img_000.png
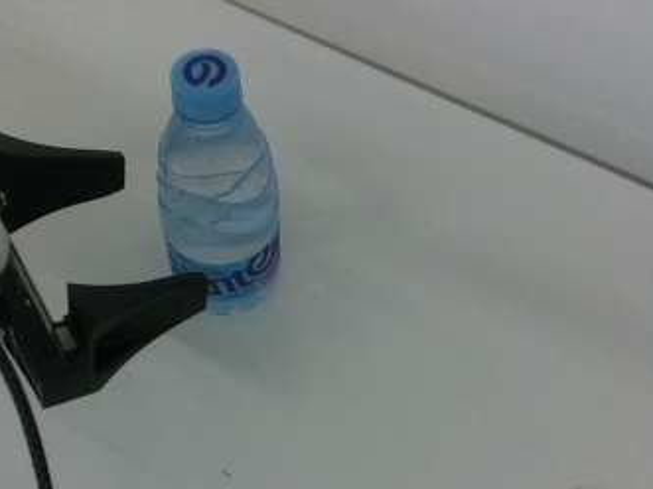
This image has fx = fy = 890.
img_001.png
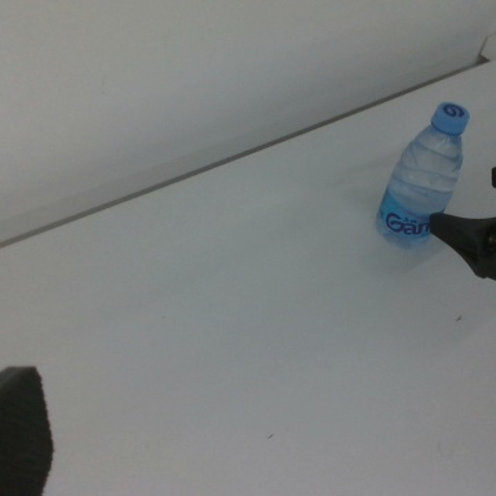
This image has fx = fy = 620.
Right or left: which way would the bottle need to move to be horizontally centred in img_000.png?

right

